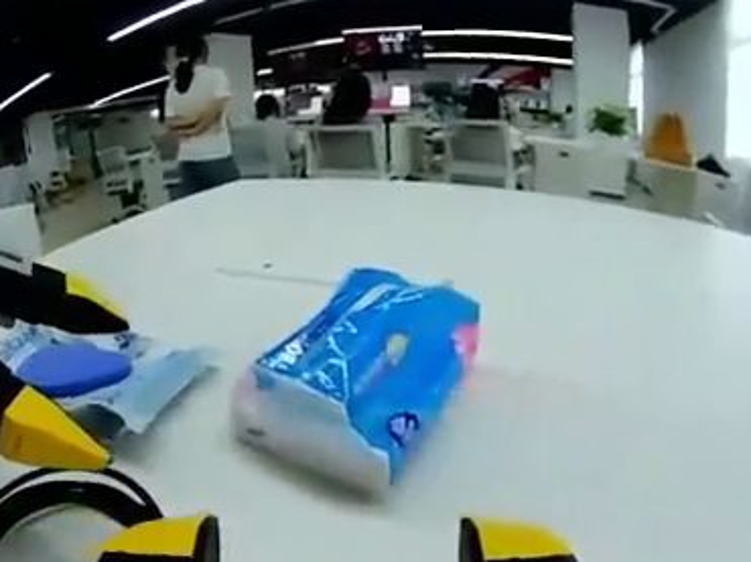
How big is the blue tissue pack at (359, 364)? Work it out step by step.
Actual size ≈ 11.8 cm
Edges: (299, 463), (411, 282)
Size in pixels = √((411 - 299)² + (463 - 282)²) = 213 px
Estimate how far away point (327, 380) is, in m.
0.185
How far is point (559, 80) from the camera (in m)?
4.007
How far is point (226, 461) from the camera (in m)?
0.220
